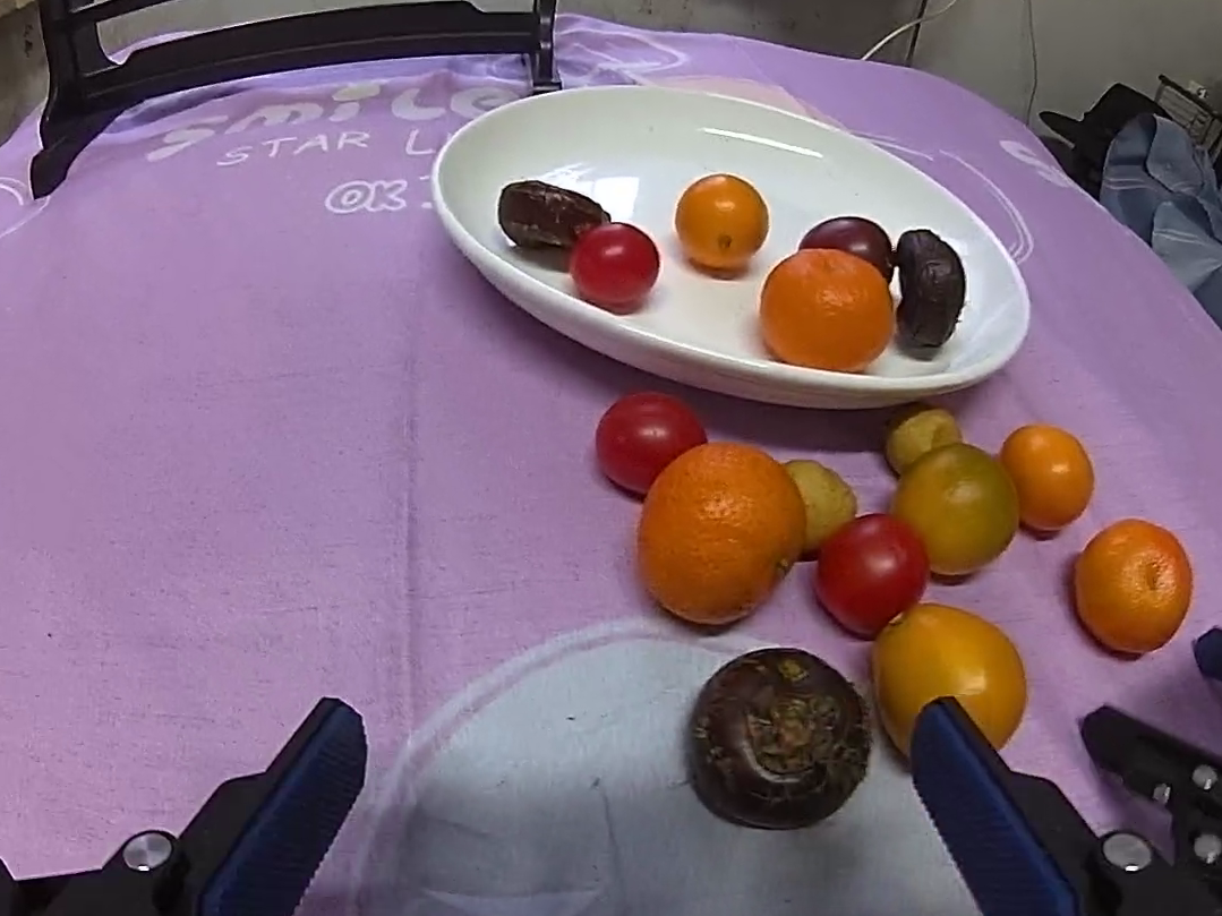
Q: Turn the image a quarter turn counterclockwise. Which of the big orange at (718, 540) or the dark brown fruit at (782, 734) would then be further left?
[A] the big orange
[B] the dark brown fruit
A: A
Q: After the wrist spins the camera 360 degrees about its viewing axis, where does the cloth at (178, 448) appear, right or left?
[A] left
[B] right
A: A
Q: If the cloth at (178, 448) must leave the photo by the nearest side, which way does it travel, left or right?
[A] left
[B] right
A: A
